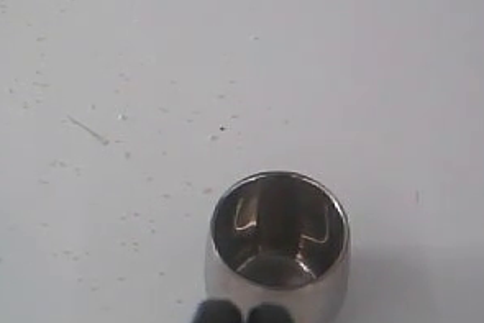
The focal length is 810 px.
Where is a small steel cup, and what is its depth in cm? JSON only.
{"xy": [276, 248], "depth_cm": 44.3}
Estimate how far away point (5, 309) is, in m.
0.440
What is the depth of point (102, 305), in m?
0.441
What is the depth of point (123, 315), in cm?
43.8
